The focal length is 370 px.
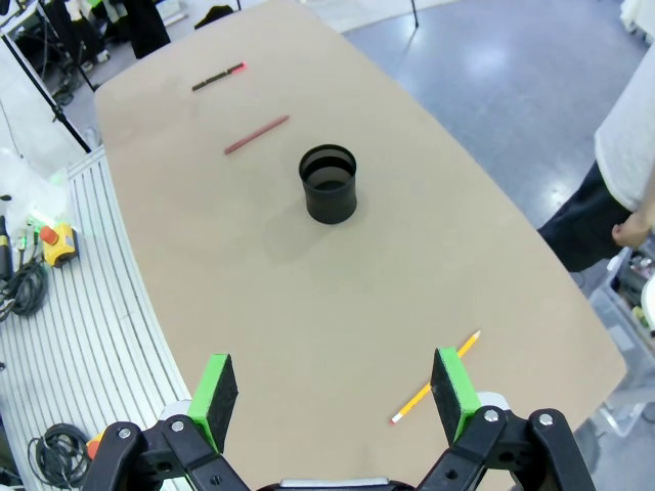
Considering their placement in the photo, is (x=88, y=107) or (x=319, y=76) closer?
(x=319, y=76)

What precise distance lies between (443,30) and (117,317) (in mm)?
2574

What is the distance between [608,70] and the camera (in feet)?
6.542

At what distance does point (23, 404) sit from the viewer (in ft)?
2.043

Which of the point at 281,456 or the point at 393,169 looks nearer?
the point at 281,456

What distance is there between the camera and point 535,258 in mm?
538

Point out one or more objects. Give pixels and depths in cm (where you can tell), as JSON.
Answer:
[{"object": "yellow pencil", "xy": [413, 401], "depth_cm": 47.0}, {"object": "black mesh pen holder", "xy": [330, 184]}, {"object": "reddish-brown pen", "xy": [256, 135], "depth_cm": 67.0}]

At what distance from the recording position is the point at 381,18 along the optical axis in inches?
88.23

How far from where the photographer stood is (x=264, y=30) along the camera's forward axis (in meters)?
0.810

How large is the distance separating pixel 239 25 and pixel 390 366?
2.930 ft

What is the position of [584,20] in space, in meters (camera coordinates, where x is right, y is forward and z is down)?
(2.315, 2.257, -2.113)

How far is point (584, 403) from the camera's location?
441mm

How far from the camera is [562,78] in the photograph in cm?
195.4

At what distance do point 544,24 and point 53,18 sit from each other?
12.450 ft

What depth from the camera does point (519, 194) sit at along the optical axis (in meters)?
1.638

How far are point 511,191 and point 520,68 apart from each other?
1.052 metres

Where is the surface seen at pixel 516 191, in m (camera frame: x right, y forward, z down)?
(0.926, 1.645, -0.314)

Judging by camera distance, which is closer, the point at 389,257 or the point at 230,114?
the point at 389,257
